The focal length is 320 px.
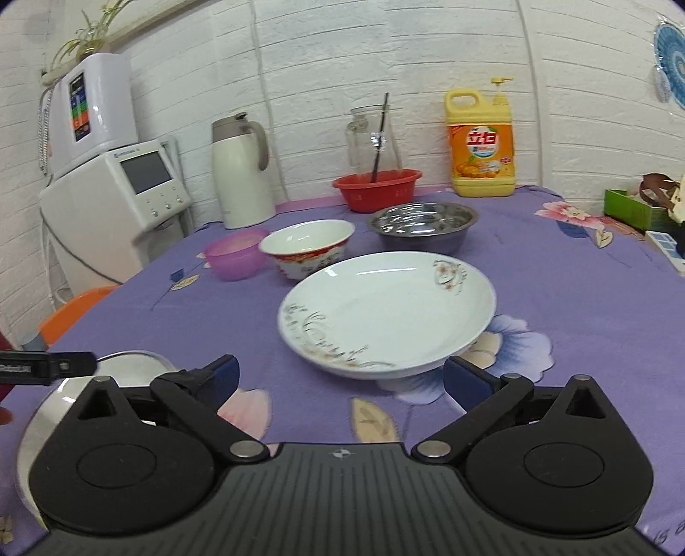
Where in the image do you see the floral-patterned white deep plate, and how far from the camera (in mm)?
(388, 314), 284 mm

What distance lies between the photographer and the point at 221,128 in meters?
0.614

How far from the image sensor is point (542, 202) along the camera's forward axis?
53.6 cm

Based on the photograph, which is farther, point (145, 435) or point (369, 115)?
point (369, 115)

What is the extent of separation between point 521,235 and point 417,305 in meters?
0.235

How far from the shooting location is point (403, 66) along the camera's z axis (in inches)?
24.04

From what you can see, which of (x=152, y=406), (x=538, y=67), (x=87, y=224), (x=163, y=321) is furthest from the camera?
(x=87, y=224)

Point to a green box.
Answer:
(634,210)

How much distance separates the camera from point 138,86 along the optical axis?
2.195 feet

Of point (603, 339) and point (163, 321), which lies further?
point (163, 321)

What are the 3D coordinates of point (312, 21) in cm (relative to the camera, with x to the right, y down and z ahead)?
(-7.5, -61.5, 57.7)

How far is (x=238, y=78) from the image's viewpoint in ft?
2.161

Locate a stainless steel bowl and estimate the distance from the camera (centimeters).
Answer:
(423,223), 42.8 centimeters

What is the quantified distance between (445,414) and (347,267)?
7.39 inches

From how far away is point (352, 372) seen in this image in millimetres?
195

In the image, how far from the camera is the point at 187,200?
2.555 feet

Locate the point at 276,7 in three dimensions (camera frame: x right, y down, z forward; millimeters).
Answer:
(-165, -670, 563)

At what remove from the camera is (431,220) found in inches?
16.67

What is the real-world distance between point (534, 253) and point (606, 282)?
0.341 ft

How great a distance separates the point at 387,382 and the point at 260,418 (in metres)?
0.092
